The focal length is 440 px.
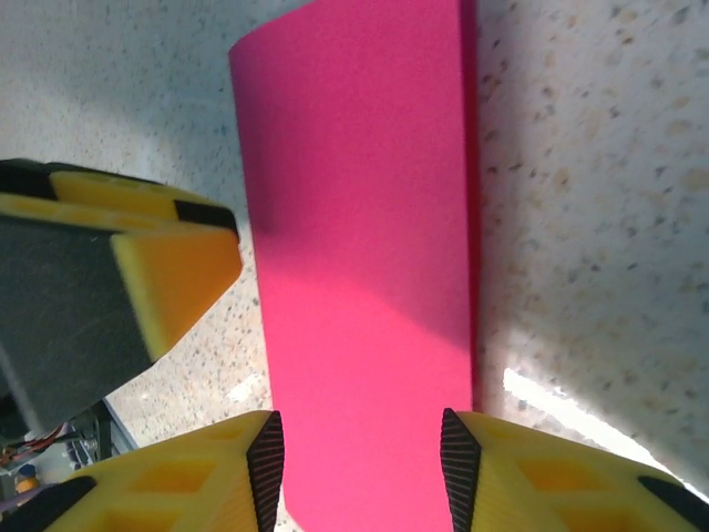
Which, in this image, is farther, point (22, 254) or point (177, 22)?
point (177, 22)

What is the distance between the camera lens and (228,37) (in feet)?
0.563

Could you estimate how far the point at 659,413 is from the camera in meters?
0.090

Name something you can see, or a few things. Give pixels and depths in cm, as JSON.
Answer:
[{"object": "paper", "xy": [360, 222], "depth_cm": 12.7}]

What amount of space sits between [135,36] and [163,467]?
0.778 ft

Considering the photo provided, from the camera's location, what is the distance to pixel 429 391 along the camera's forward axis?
0.407 feet

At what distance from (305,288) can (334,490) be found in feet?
0.262

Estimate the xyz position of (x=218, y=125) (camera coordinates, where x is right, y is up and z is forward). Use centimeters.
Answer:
(-5.9, 6.2, 18.6)

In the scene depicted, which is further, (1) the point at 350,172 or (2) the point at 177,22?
(2) the point at 177,22

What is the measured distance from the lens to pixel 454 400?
11.9 cm

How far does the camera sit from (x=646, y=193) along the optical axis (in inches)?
3.38

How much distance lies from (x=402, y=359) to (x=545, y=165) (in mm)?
65

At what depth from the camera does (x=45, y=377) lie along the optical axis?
105mm

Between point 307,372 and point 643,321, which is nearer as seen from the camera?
point 643,321

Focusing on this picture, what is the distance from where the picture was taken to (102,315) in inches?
4.12

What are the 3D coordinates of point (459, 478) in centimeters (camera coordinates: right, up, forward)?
(1.9, -3.8, 7.9)

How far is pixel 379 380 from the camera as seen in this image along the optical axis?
136 mm

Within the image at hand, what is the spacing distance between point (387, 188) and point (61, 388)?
0.097 m
